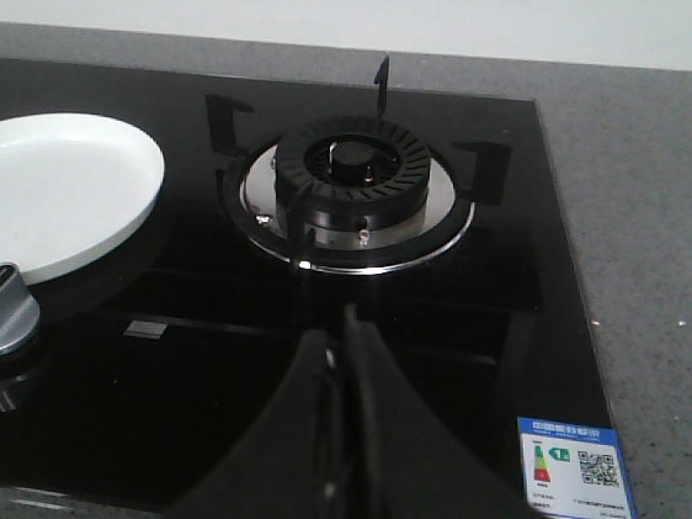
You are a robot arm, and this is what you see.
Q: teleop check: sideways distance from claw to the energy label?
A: Looks like 10.9 centimeters right.
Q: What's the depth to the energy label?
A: I'd say 28.2 centimeters.
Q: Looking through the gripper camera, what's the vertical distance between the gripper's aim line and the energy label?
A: 13.8 centimeters down relative to the gripper axis.
